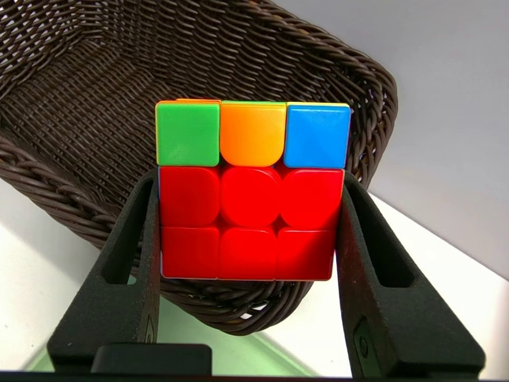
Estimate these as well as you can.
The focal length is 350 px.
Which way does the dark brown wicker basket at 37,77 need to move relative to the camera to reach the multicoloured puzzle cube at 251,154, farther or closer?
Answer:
closer
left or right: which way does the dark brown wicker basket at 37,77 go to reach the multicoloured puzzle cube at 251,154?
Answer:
right
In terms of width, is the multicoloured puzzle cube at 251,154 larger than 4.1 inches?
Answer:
Nope.
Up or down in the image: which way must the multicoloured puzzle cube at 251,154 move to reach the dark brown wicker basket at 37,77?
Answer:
up
